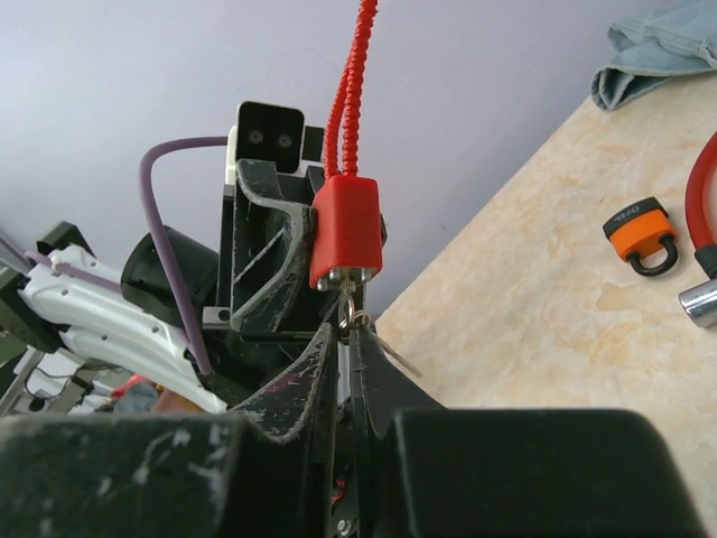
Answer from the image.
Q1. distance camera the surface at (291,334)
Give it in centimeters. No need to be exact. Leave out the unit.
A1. 21

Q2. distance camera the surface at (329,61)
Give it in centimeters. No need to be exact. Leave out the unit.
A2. 63

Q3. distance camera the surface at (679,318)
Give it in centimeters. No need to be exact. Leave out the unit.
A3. 29

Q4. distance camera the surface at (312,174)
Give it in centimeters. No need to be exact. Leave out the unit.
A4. 25

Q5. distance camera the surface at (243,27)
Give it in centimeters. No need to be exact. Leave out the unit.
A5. 60

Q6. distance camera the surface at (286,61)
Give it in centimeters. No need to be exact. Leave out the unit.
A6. 62

